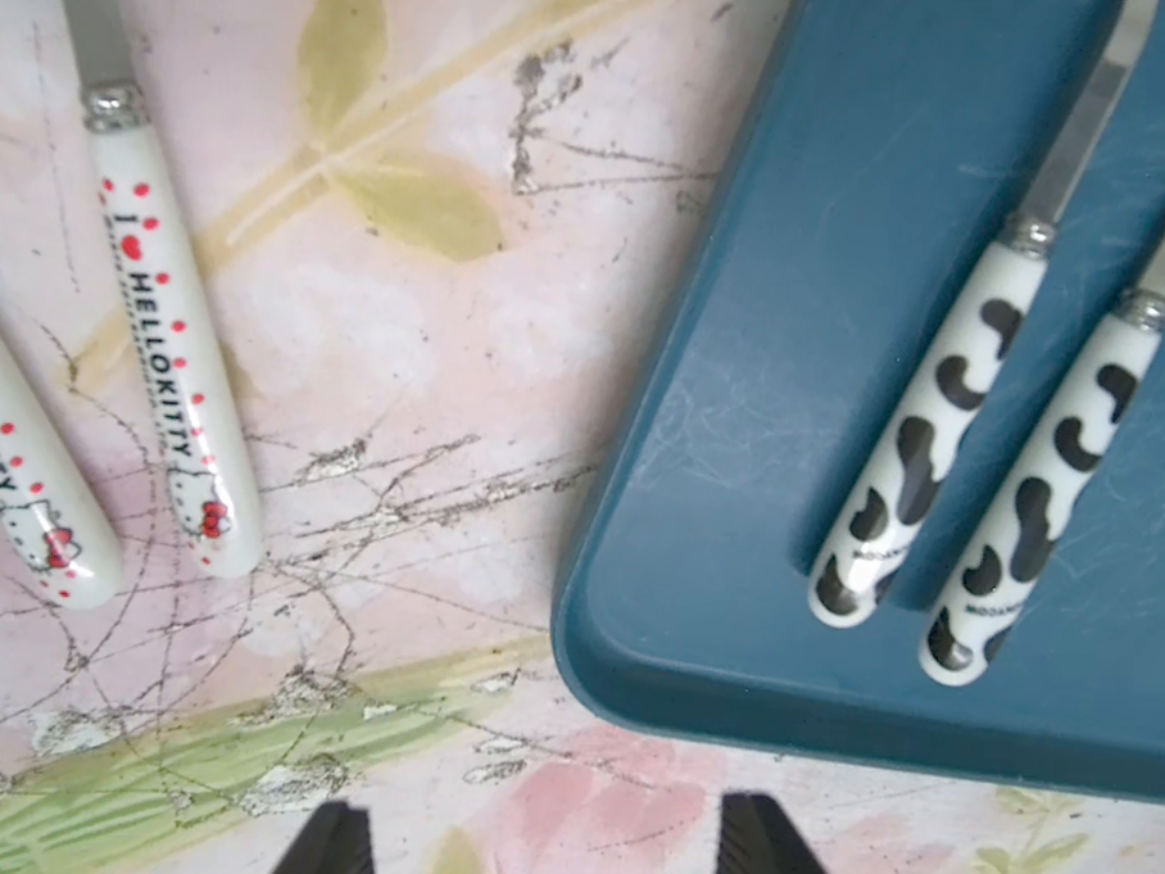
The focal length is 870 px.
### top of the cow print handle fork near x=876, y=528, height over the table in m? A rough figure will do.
roughly 0.02 m

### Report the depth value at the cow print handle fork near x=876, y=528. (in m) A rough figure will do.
roughly 0.17 m

